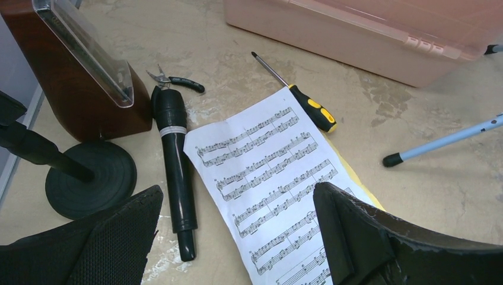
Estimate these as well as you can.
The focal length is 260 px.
<question>If the goal is to get the brown wooden metronome farther from the photo's vertical midline, should I tap its left or right side?</question>
<answer>right</answer>
<question>If the brown wooden metronome were pushed directly toward the centre of the photo, which way would it move in the image, left or right?</question>
<answer>right</answer>
